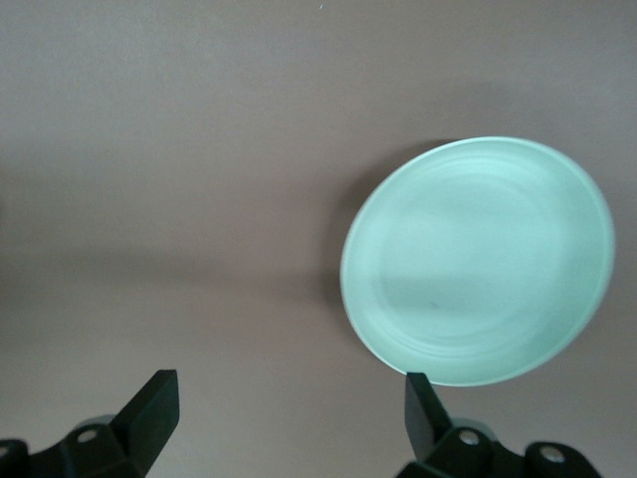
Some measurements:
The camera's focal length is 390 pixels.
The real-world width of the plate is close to 9.2 inches.
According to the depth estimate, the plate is 13.6 inches from the camera.
